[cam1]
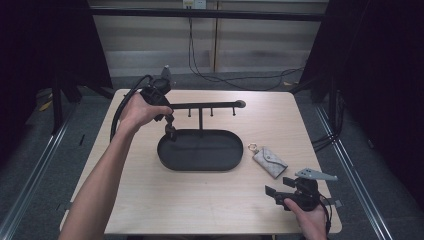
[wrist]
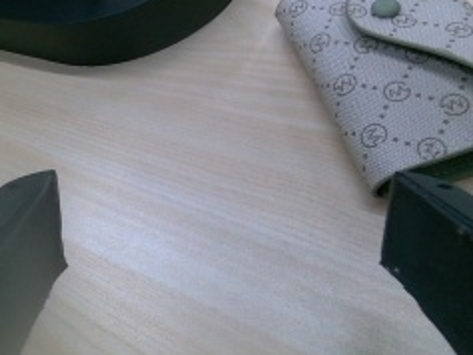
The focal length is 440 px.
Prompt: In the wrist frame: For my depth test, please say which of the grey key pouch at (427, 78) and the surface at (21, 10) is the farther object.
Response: The surface at (21, 10), I'd say.

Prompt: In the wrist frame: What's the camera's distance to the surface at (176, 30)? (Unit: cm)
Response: It's roughly 21.6 cm from the lens.

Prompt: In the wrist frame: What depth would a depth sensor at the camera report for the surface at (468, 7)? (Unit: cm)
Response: About 16.9 cm.

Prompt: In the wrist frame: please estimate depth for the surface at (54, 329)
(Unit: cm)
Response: 15.2 cm.

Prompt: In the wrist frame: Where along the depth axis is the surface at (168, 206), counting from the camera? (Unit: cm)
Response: Depth: 17.3 cm.

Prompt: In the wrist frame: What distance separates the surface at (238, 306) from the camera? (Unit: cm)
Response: About 14.8 cm from the camera.

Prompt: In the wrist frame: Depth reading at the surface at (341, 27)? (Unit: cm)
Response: Roughly 17.6 cm.

